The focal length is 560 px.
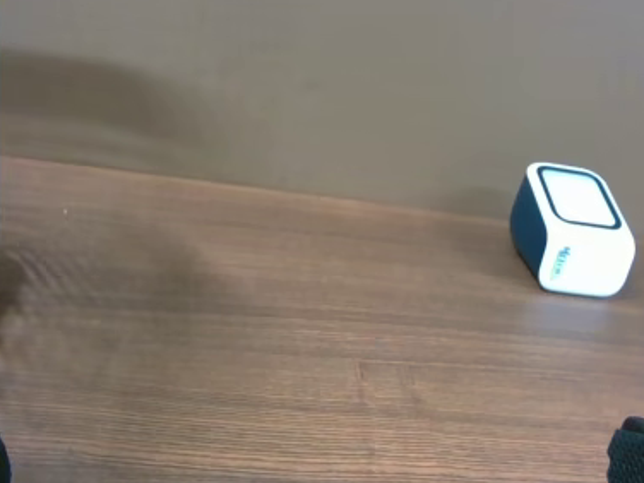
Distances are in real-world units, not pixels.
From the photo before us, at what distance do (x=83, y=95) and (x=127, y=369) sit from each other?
0.34 meters

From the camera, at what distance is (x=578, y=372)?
42.3cm

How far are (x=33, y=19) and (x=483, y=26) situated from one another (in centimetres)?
44.1

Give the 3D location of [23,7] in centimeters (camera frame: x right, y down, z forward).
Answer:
(-28.5, -22.2, 53.1)

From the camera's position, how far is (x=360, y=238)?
0.56 meters

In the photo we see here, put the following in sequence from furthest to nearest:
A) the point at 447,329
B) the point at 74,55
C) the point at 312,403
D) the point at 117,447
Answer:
the point at 74,55 > the point at 447,329 > the point at 312,403 > the point at 117,447

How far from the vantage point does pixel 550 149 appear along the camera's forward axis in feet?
2.07

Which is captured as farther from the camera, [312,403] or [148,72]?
[148,72]

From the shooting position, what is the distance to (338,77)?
57.9 cm

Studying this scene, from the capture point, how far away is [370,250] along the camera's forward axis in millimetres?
538

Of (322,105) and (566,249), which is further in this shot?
(322,105)

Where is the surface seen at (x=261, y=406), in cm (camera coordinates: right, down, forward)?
(-3.7, 10.2, 34.0)

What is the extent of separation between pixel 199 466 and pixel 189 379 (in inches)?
2.69

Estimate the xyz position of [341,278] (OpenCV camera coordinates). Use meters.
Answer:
(0.017, 0.032, 0.488)

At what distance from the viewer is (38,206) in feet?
1.67

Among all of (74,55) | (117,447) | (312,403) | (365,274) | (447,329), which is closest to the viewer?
(117,447)

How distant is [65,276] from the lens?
16.64 inches

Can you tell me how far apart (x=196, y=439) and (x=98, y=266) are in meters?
0.20

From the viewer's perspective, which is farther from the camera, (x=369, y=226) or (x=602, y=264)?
(x=369, y=226)

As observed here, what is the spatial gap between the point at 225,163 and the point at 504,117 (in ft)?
1.02

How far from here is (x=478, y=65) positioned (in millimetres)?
581

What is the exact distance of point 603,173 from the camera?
0.65 meters

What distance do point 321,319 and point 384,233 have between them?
0.17m
